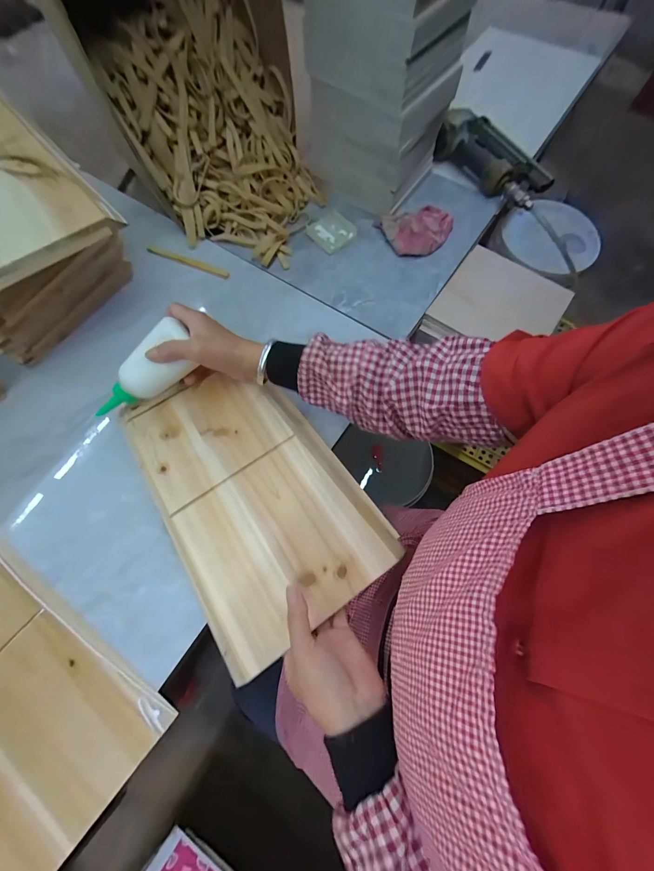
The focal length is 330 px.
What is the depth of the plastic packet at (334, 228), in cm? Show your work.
Opposite edges: (319, 211), (350, 242)
True size ≈ 8.0 cm
Size in pixels = √((350 - 319)² + (242 - 211)²) = 44 px
Distance from the camera = focal length · true size / size in pixels = 330 · 8.0 / 44 = 60.0 cm
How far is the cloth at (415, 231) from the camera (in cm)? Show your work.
Opposite edges: (384, 236), (453, 219)
True size ≈ 12.9 cm
Size in pixels = √((453 - 384)² + (236 - 219)²) = 71 px
Distance from the camera = focal length · true size / size in pixels = 330 · 12.9 / 71 = 60.0 cm
